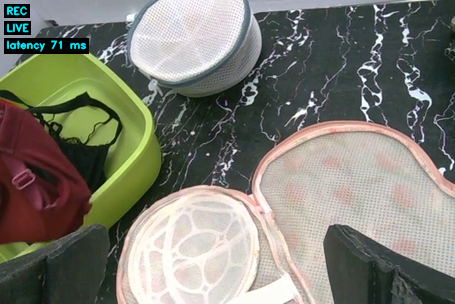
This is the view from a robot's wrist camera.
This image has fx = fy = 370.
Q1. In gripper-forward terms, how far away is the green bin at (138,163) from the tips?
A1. 21.1 cm.

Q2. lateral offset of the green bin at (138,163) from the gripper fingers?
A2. 9.9 cm to the left.

